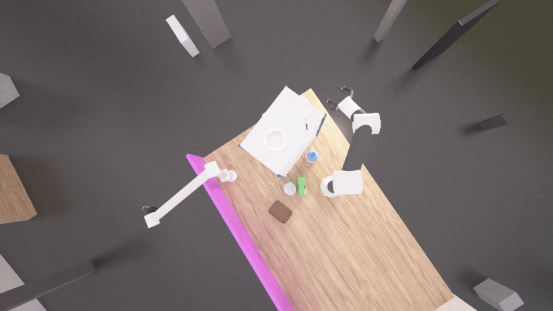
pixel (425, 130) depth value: 2.5 m
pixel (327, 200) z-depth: 1.7 m
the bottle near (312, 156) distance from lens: 1.6 m
